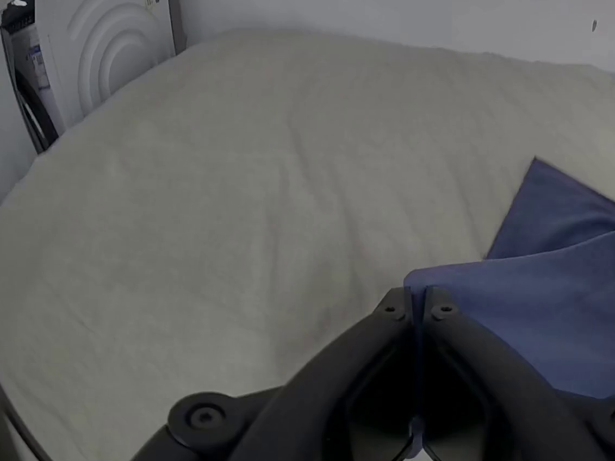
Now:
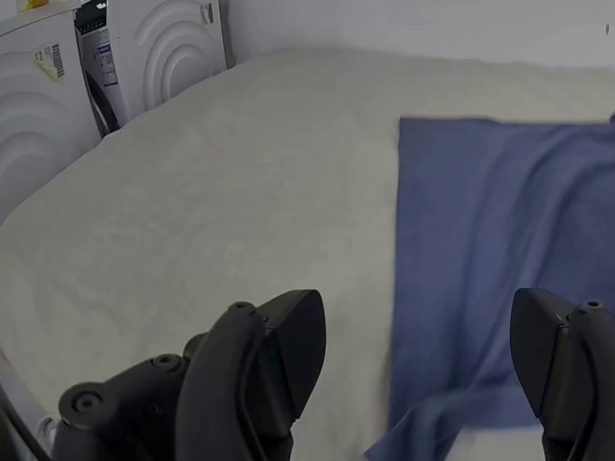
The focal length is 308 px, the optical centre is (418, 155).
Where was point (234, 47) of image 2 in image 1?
[185, 25]
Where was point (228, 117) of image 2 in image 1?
[155, 139]
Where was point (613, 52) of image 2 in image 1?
[596, 51]
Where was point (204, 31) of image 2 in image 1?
[148, 12]
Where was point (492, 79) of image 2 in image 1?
[464, 83]
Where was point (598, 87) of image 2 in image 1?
[580, 96]
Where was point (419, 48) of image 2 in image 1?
[385, 33]
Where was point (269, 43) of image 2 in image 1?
[222, 22]
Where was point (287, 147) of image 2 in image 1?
[213, 197]
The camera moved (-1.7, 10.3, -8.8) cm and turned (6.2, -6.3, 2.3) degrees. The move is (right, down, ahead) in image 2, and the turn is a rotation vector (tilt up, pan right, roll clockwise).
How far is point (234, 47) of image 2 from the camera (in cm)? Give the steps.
In image 1: (185, 25)
Lens distortion: too large to triangulate
Estimated depth ≈ 111.2 cm
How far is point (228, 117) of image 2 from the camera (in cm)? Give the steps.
In image 1: (155, 139)
Lens distortion: too large to triangulate
Estimated depth ≈ 49.9 cm
